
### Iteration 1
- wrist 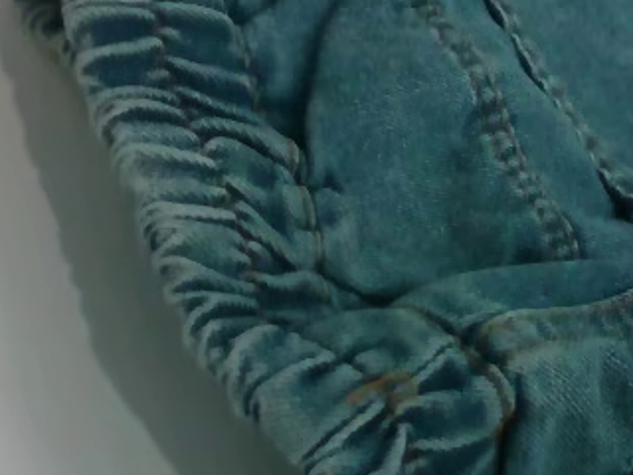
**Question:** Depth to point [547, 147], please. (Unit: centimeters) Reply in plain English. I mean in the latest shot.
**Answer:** 23.2cm, roughly.


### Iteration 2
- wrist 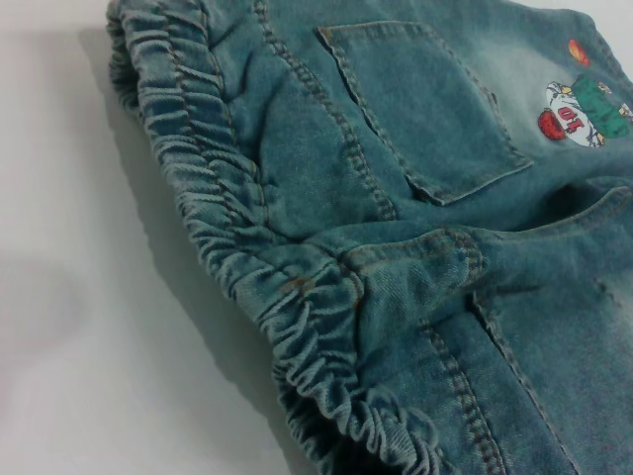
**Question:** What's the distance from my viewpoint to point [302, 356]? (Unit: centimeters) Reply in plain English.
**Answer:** Maybe 17.2cm.

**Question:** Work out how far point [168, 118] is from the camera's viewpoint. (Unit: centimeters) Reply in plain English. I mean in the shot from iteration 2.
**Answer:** I'd say 20.3cm.

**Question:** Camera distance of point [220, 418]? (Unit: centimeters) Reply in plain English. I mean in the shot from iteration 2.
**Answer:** Its depth is about 20.2cm.

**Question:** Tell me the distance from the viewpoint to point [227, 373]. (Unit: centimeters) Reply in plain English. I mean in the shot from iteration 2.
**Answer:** I'd say 21.1cm.

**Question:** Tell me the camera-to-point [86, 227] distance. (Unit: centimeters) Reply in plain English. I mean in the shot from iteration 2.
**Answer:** Estimated at 20.9cm.

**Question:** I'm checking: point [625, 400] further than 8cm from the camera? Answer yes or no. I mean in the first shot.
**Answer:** Yes

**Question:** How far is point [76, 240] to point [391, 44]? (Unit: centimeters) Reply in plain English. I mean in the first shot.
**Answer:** Estimated: 6.9cm.

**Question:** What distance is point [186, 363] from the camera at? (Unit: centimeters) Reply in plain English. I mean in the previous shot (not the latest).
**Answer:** Approximately 22.5cm.

